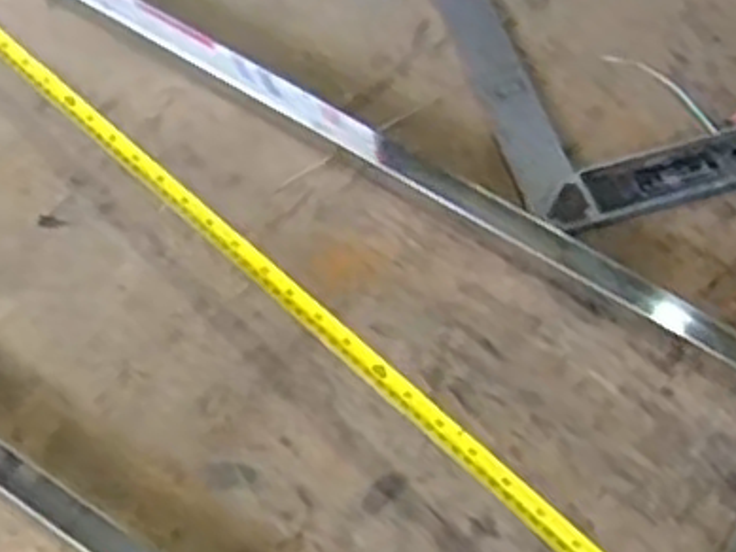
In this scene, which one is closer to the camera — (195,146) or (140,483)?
(140,483)

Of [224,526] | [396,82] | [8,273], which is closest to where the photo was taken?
[224,526]

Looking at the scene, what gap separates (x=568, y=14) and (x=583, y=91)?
0.08 metres

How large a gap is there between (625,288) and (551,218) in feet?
0.25

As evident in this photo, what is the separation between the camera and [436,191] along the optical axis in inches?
32.09

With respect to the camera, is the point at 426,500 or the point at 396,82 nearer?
the point at 426,500

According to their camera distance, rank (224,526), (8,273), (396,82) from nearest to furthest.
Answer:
(224,526), (8,273), (396,82)

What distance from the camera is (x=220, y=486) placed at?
0.72 metres

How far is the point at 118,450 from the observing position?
0.73m

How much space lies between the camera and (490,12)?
0.90 metres

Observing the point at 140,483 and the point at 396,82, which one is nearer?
the point at 140,483

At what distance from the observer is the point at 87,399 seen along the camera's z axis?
0.74m

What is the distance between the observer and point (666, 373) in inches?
30.26

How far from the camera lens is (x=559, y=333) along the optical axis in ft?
2.55

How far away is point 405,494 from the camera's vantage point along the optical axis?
2.361ft

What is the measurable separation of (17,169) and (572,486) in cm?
47.0

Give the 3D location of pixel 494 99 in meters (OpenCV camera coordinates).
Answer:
(0.099, -0.138, 0.860)

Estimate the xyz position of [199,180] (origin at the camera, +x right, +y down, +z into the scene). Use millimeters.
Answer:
(-129, -73, 826)

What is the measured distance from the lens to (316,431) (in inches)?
28.99

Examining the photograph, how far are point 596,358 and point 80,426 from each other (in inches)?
14.22

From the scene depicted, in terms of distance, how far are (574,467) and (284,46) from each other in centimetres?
40.6

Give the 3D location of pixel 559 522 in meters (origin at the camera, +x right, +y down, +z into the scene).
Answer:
(0.106, 0.137, 0.608)

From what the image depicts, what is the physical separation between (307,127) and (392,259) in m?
0.13
